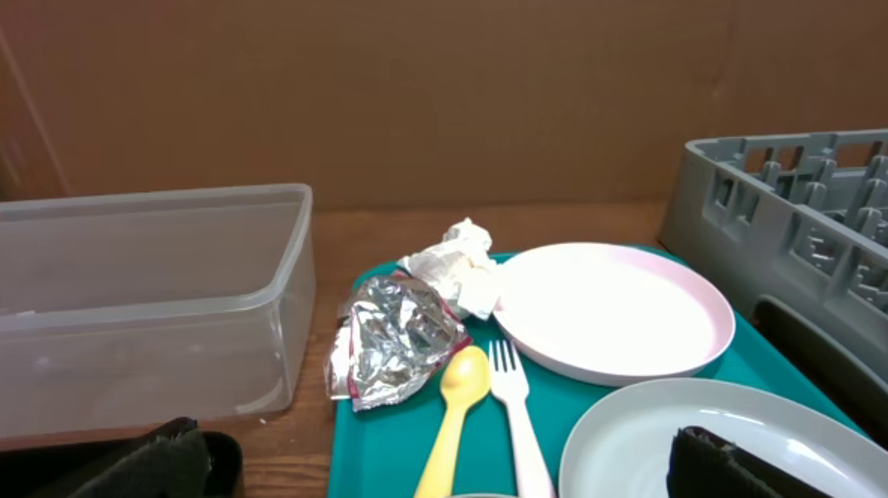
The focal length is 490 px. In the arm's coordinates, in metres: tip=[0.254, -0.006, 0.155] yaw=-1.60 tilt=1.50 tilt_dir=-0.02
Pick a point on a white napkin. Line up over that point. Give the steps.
White napkin: at (453, 264)
Where the gripper would land: below the image
Error right in the image ≈ 0.007 m
Error up in the image ≈ 0.265 m
Image right, in the arm's axes = (cos(yaw), sin(yaw)) = (cos(-1.60), sin(-1.60)) = (-0.029, -1.000)
Image up, in the arm's axes = (-sin(yaw), cos(yaw)) = (1.000, -0.029)
Move = error right × image right + error up × image up = 0.007 × (-0.029, -1.000) + 0.265 × (1.000, -0.029) = (0.265, -0.015) m
Goal = tip + move = (0.254, -0.006) + (0.265, -0.015) = (0.519, -0.021) m
Length of the move = √(0.265² + (-0.015)²) = 0.265 m
Lined up already (within 0.02 m)? 0.265 ≥ 0.02, so no
